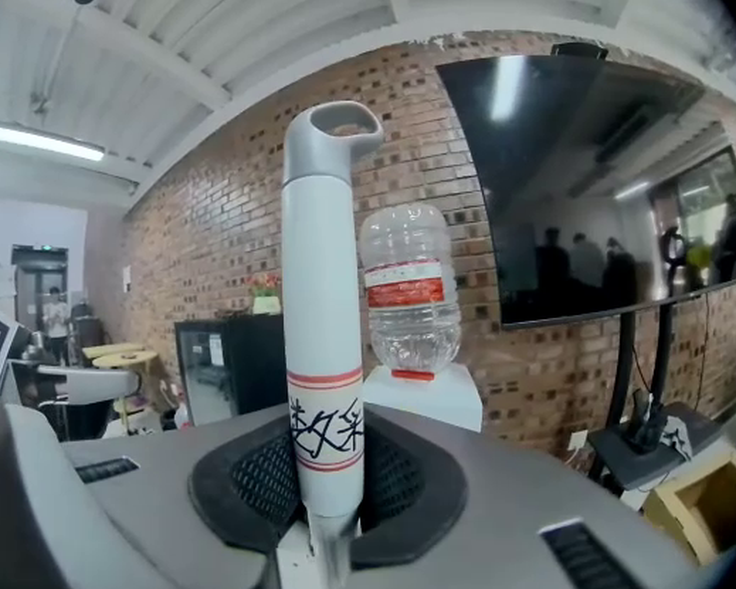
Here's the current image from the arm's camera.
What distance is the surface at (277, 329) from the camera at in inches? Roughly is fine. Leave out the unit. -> 32
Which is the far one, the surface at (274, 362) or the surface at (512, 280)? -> surface at (274, 362)
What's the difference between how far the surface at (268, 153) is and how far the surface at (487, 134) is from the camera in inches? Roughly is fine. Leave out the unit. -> 24
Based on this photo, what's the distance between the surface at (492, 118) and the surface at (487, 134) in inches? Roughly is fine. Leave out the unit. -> 2
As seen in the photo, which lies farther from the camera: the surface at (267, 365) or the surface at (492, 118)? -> surface at (267, 365)
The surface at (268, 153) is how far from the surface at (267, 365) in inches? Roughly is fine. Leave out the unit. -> 46
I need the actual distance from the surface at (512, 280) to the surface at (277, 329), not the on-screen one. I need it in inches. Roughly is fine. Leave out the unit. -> 32
